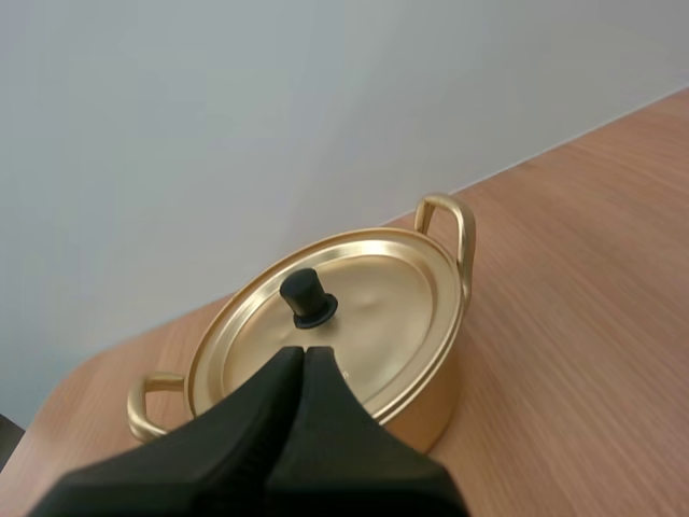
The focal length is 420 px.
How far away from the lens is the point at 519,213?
36.1 cm

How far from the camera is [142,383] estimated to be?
22.5 cm

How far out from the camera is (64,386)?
1.469ft

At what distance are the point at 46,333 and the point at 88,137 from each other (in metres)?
0.236

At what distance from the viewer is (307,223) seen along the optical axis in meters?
0.430

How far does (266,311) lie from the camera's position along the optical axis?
276 millimetres

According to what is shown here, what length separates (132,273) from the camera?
0.430 metres

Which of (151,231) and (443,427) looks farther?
(151,231)

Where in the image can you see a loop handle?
[451,221]

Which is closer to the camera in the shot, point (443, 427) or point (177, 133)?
point (443, 427)

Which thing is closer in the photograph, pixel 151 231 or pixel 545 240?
pixel 545 240

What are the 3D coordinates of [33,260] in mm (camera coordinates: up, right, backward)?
(-2, -313, -407)

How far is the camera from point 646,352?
220mm

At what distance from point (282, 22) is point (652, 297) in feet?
1.074

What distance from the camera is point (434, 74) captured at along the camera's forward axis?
14.67 inches

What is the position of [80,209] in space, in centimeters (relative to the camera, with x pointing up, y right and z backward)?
(4.5, -25.4, -38.7)

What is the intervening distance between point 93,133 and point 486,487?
15.40 inches

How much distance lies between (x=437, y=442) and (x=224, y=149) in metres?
0.298
